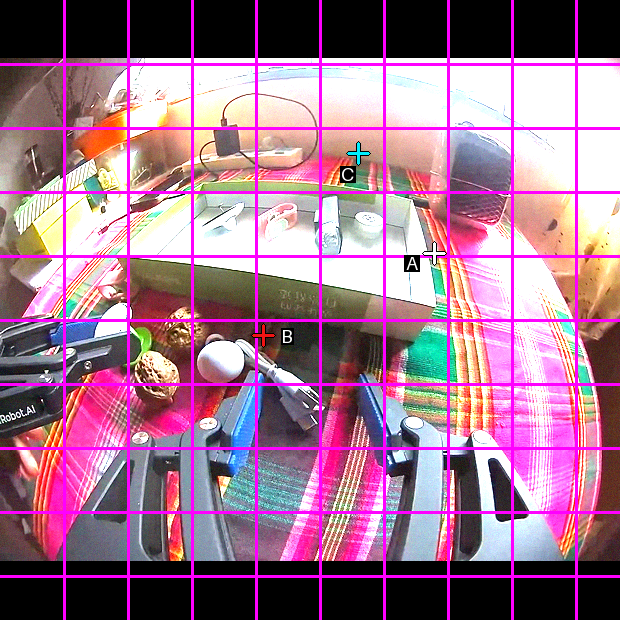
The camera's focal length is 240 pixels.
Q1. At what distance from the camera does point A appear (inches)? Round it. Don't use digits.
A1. Eight inches.

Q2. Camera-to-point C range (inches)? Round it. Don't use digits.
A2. Sixteen inches.

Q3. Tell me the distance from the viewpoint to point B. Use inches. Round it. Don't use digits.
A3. Six inches.

